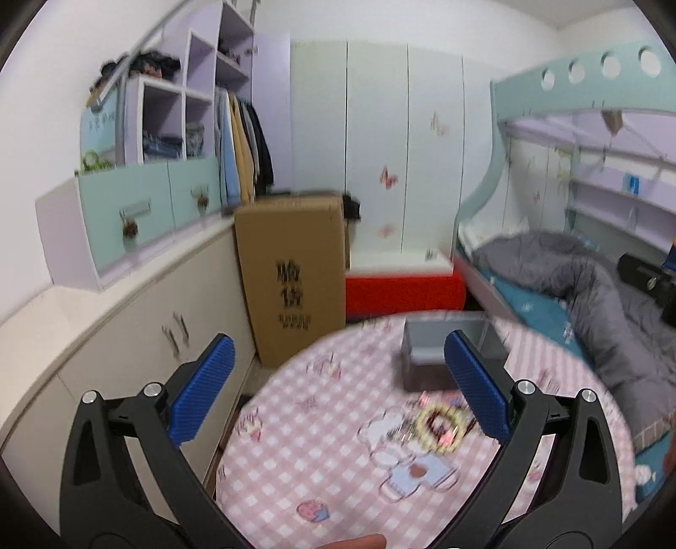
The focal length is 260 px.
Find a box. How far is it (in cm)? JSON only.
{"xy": [290, 241], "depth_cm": 100.4}
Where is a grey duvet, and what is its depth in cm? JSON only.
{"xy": [538, 264], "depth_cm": 110.0}
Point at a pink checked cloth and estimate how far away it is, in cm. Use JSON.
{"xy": [311, 471], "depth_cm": 21.2}
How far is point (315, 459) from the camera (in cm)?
22.8
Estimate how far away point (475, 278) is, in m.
1.382
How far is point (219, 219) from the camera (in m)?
1.081
